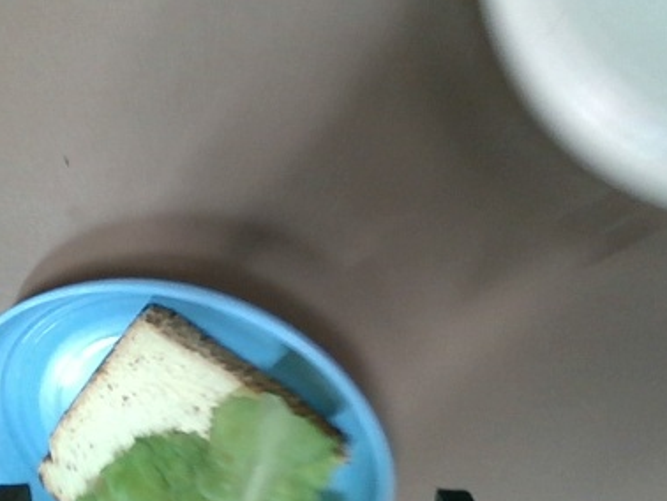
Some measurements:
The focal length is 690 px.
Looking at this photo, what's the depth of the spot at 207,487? ~11.6 inches
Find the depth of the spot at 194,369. ~11.2 inches
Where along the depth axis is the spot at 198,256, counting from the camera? ~10.9 inches
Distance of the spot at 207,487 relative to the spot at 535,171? ~7.4 inches
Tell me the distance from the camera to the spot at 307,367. ~11.1 inches
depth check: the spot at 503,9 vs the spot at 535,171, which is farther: the spot at 535,171
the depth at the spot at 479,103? ~9.3 inches
